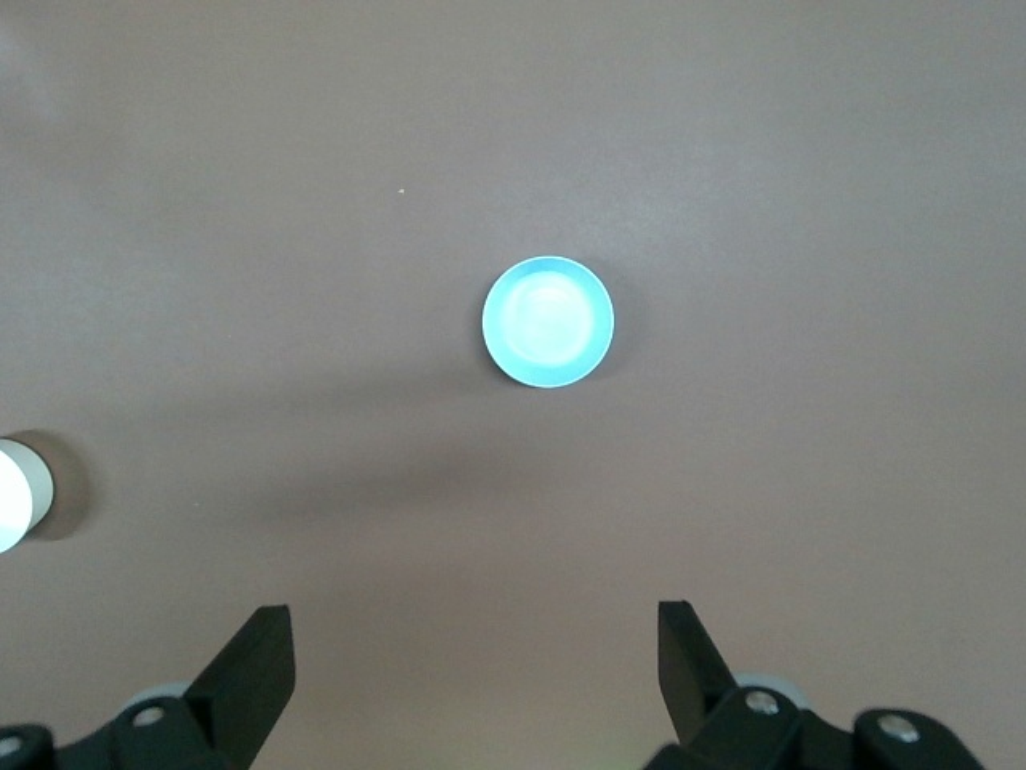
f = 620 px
Input: The white bowl at (21, 494) is how far from the camera?
Output: 59.0cm.
Input: What would you say the width of the blue bowl at (549, 323) is?
Output: 12.3cm.
Input: please estimate depth for the blue bowl at (549, 323)
Output: 60.1cm.
